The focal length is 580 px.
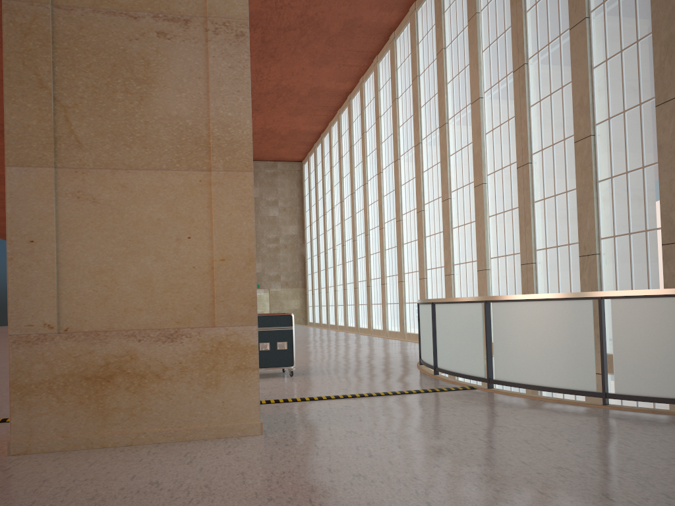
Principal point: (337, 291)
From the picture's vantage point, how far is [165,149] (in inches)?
300

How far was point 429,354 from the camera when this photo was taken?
13.9 m

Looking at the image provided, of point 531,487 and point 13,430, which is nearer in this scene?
point 531,487

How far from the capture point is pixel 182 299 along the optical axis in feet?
25.0

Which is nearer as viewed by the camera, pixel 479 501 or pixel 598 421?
pixel 479 501

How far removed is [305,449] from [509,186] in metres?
17.5

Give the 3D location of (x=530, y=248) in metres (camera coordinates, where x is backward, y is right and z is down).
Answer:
(-20.36, 6.75, -1.48)

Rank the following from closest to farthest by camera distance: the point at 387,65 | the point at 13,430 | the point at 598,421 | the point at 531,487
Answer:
the point at 531,487 → the point at 13,430 → the point at 598,421 → the point at 387,65

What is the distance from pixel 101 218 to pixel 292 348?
24.0 ft

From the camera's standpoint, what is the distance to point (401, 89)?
32806 millimetres

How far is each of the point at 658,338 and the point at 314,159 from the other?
165ft

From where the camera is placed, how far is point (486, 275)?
2351 centimetres

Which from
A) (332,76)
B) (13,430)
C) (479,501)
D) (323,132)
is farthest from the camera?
(323,132)

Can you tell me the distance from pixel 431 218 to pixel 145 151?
22.9m

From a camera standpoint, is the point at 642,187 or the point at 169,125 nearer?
the point at 169,125

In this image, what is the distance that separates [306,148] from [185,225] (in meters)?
51.8

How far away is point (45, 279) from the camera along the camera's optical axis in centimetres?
721

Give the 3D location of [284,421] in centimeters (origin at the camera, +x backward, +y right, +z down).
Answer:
(-861, -78, 192)

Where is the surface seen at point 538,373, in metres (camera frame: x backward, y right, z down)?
(-9.91, 3.42, 1.39)

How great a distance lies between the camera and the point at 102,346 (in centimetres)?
734

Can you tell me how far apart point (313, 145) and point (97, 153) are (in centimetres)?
5098

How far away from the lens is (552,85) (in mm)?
19168

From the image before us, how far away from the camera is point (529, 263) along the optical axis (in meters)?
20.5
